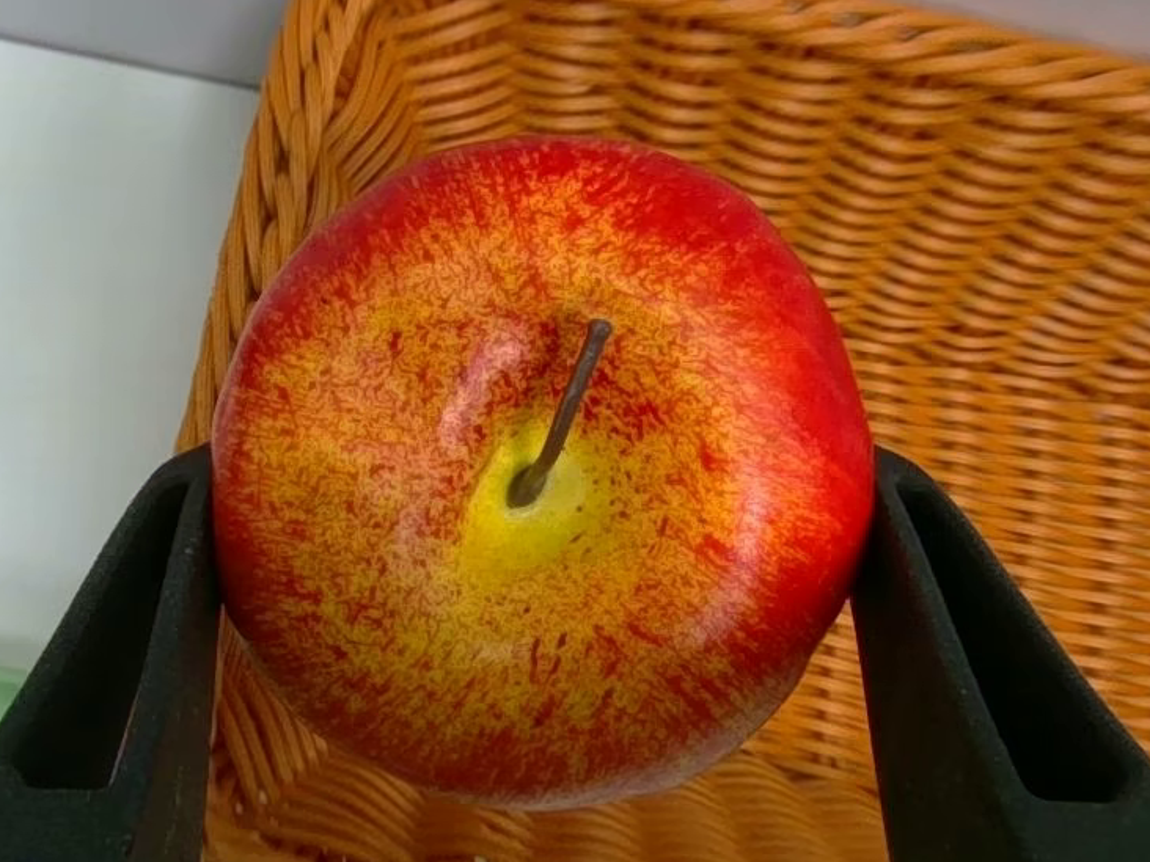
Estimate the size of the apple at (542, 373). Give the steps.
Real size ≈ 6.9 cm
Opposite edges: (542, 137), (542, 807)
Size in the image = 807 − 137 = 670 px
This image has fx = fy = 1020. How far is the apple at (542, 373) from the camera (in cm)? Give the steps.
Distance = focal length × real size / size in the image = 1020 × 6.9 / 670 = 10.5 cm
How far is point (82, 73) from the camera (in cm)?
28.2
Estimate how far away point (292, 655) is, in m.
0.106
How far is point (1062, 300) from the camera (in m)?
0.255
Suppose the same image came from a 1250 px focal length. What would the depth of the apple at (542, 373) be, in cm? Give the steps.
Distance = focal length × real size / size in the image = 1250 × 6.9 / 670 = 12.9 cm
